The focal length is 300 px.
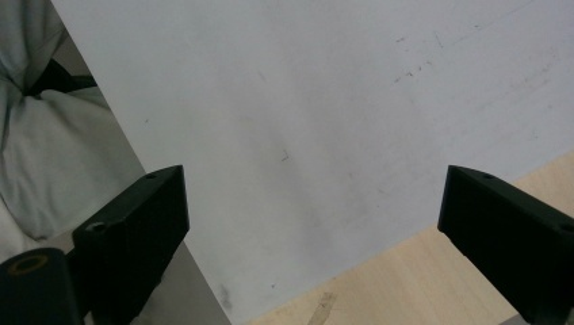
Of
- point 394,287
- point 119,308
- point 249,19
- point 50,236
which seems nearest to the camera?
point 119,308

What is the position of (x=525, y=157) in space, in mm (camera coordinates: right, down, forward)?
(197, -4, 240)

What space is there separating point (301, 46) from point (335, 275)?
0.602 ft

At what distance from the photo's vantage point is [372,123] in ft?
0.763

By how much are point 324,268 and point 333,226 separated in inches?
1.39

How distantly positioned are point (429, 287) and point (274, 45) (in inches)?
9.74

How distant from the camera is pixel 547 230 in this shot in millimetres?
63

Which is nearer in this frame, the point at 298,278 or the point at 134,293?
the point at 134,293

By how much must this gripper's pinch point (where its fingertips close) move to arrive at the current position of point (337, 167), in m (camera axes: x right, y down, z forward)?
(0.032, -0.003, 0.121)

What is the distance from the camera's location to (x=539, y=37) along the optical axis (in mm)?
234

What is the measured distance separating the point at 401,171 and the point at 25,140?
404mm

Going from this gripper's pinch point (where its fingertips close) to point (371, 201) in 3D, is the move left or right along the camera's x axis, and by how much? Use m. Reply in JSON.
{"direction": "right", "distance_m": 0.059}

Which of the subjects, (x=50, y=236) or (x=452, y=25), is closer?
(x=452, y=25)

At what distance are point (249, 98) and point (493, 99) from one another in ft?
0.642

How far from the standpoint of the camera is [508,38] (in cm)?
23.3

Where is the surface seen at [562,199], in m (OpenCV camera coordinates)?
(0.244, 0.033, 0.258)

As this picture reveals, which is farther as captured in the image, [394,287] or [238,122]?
[394,287]

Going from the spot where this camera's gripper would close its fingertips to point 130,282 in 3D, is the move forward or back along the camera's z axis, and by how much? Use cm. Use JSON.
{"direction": "back", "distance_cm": 4.3}

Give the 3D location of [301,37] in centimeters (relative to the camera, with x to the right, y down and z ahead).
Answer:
(1.1, -9.6, 22.6)

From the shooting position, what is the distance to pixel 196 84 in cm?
22.5

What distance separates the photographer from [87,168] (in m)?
0.345

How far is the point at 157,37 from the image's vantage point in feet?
0.728

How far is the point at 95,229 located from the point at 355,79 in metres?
0.208

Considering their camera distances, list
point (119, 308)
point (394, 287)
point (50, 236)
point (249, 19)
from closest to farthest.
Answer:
point (119, 308), point (249, 19), point (394, 287), point (50, 236)

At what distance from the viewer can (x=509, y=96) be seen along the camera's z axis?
0.775 ft

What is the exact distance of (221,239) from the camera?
0.232 metres

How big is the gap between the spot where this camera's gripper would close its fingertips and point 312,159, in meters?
0.120
